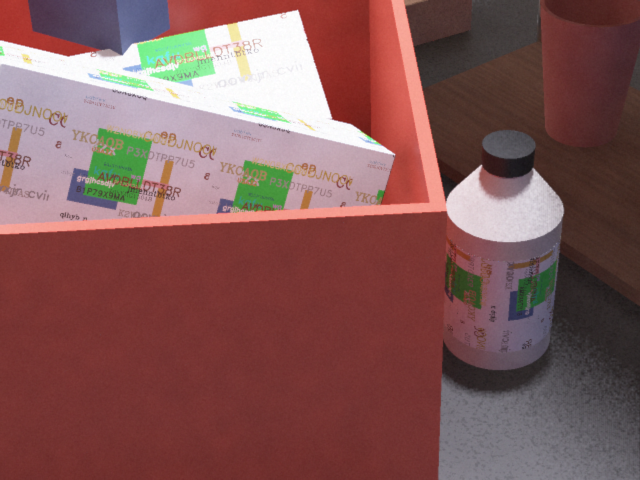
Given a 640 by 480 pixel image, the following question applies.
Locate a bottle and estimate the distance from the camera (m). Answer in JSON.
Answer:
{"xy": [501, 258], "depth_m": 0.680}

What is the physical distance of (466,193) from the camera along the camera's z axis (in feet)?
2.256

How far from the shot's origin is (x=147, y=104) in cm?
54.7

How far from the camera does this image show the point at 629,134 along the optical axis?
920 millimetres

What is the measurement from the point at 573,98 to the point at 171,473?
0.452m

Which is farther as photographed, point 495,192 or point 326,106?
point 326,106

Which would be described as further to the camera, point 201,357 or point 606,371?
point 606,371

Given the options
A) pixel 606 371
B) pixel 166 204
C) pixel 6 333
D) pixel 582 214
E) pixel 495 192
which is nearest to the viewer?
pixel 6 333

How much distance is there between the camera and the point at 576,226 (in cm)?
82.8

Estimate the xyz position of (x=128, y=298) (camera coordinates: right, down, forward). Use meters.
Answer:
(-0.084, 0.026, 0.517)

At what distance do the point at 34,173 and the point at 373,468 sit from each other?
8.60 inches

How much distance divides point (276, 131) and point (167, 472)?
0.176m

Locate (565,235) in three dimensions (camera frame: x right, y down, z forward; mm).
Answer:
(170, -3, 821)

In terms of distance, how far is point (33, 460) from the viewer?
0.577 metres

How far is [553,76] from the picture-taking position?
34.71 inches

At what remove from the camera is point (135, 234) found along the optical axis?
0.496m

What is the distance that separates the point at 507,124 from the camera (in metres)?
0.938

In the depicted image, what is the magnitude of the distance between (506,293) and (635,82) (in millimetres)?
384
